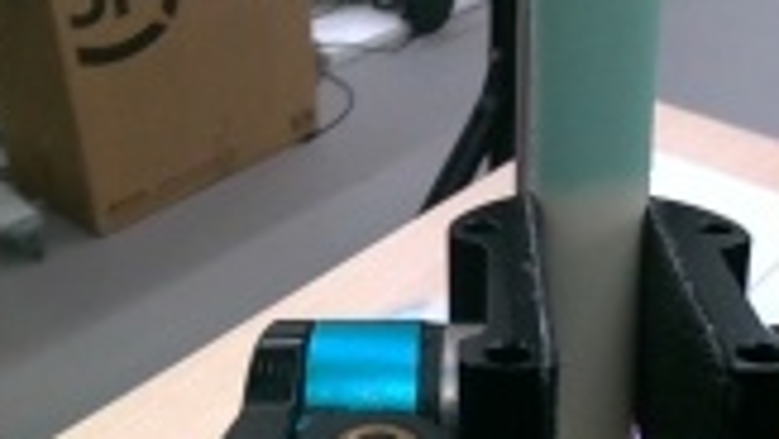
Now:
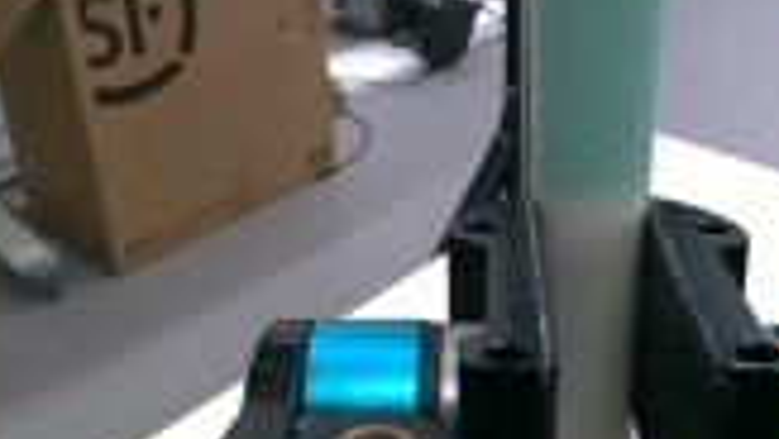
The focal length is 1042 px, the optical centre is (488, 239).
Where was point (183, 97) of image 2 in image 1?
[166, 59]
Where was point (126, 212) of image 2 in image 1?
[109, 173]
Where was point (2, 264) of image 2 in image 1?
out of view
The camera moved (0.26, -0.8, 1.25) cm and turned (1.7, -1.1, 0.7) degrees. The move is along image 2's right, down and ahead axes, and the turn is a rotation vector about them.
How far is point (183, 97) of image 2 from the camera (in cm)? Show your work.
Same point in image 1: (166, 59)
Lens distortion: small
With the camera's turn undone = (166, 59) rotated by (-1.7, 1.1, -0.7) degrees = (187, 95)
Parallax in x = 187 - 183 = 4 px, too small to triangulate
Depth by eye ≈ 178.3 cm
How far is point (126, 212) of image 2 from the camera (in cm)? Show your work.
Same point in image 1: (109, 173)
Lens distortion: small
With the camera's turn undone = (109, 173) rotated by (-1.7, 1.1, -0.7) degrees = (131, 209)
Parallax in x = 131 - 126 = 5 px, too small to triangulate
Depth by eye ≈ 177.7 cm
